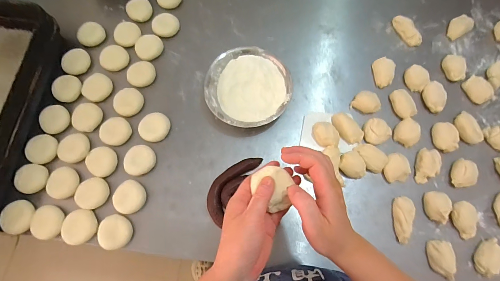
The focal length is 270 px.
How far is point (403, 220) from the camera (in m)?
0.54
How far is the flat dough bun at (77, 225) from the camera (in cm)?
55.6
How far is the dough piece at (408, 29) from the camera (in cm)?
67.8
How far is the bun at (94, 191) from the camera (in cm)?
57.2
